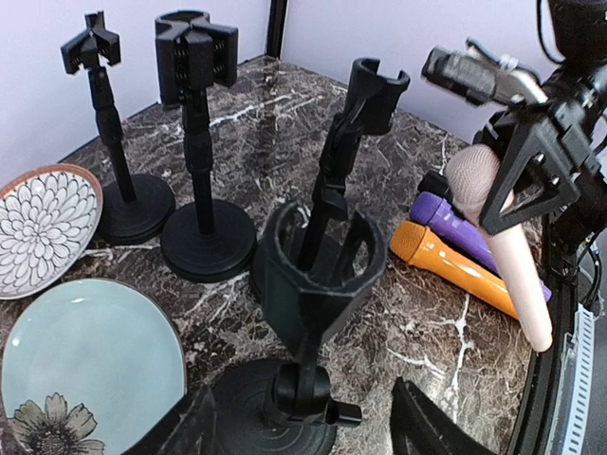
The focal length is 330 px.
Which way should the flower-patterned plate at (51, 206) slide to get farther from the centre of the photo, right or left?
Left
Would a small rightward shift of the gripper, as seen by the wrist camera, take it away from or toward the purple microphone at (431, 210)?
Toward
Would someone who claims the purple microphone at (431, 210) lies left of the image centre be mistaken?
Yes
